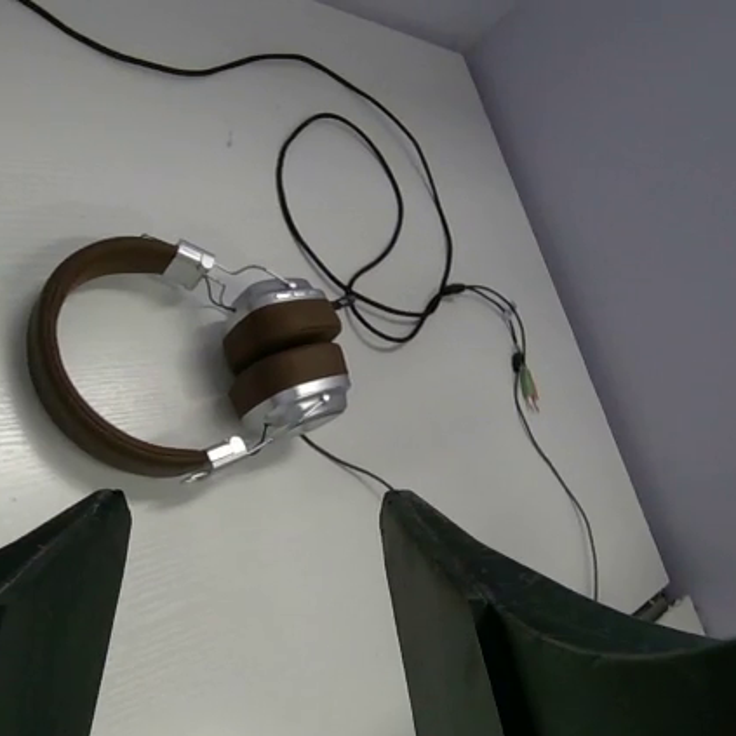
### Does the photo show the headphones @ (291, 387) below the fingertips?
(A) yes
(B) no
B

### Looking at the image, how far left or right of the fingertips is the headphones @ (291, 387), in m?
Right: 0.015m.

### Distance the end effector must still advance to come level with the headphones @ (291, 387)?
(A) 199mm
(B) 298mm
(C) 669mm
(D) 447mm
A

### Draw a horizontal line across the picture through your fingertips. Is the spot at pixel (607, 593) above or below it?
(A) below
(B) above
A

